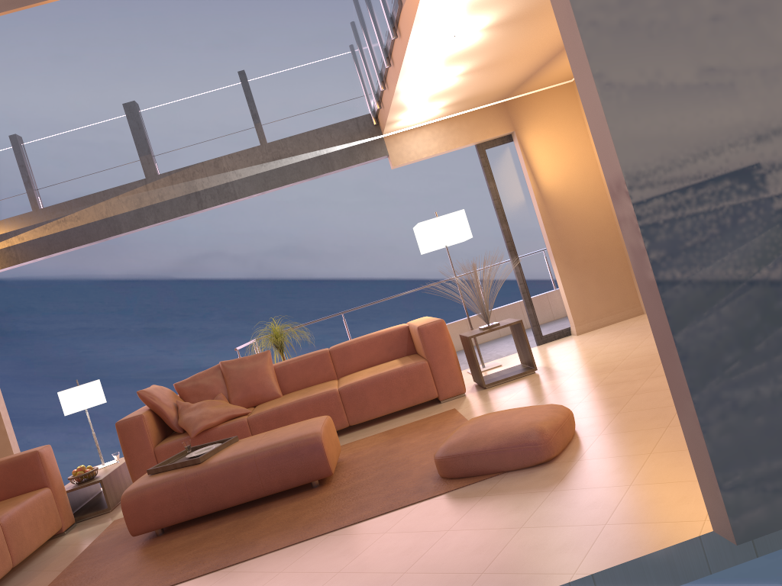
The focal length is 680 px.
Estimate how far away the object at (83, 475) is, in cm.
544.9
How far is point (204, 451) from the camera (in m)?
4.439
